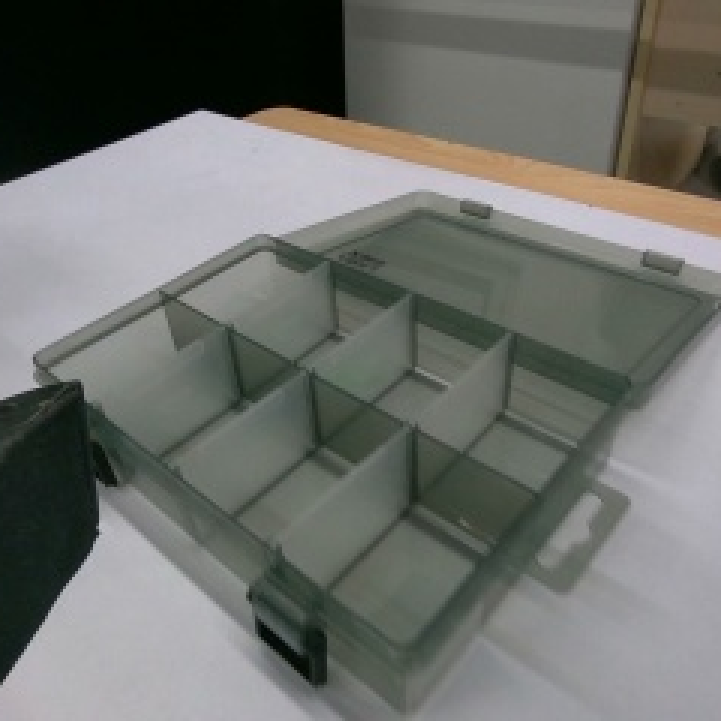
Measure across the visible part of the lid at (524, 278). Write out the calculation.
Real span ~ 19.6 cm
Opposite edges: (350, 217), (693, 338)
Span in the image = sqrt((693 - 350)**2 + (338 - 217)**2) = 364 px
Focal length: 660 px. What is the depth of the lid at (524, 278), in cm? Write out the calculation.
Depth = focal length * real span / span in the image = 660 * 19.6 / 364 = 35.5 cm
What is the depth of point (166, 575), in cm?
22.5
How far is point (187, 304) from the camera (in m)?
0.31
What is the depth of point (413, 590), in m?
0.21
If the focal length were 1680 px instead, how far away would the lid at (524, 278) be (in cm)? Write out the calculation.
Depth = focal length * real span / span in the image = 1680 * 19.6 / 364 = 90.5 cm
